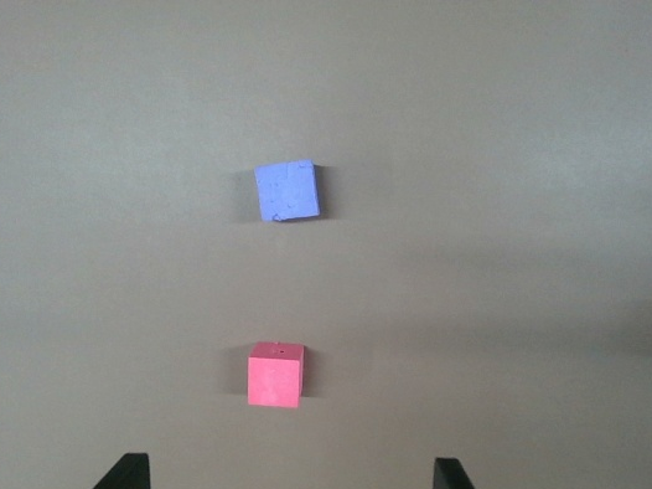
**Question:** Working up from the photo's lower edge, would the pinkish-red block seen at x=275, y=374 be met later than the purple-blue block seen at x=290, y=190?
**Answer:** no

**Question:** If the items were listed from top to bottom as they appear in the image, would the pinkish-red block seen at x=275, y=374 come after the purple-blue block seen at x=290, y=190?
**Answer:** yes

